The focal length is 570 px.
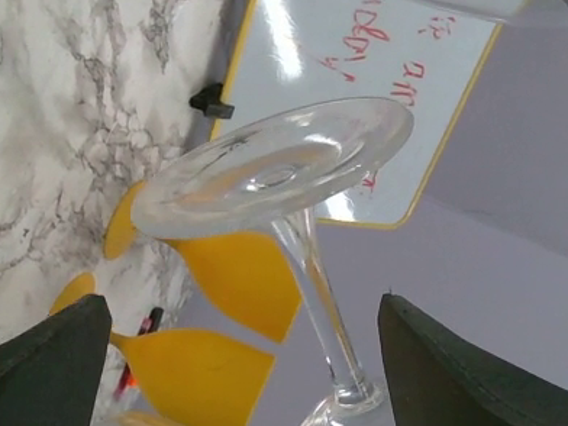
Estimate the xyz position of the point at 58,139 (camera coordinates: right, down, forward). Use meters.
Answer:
(-0.132, -0.043, 0.326)

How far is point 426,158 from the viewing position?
66.6 centimetres

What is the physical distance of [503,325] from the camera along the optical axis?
996 millimetres

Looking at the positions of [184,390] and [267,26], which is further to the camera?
[267,26]

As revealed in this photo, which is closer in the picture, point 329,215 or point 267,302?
point 267,302

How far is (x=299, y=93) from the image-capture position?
560mm

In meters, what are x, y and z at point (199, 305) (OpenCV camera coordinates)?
(-0.142, 0.154, 0.946)

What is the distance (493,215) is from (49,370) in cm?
103.5

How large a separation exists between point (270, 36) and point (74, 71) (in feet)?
0.800

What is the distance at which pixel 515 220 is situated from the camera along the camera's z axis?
103.9cm

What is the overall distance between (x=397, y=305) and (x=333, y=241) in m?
0.917

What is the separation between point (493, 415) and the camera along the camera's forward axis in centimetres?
7.2

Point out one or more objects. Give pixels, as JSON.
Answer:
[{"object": "stem", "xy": [333, 325]}]

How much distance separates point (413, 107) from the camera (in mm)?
622

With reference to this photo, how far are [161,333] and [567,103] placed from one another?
2.006 ft

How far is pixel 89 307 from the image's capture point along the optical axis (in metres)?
0.134

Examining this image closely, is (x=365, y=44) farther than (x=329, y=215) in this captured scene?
No

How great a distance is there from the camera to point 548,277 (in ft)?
3.408
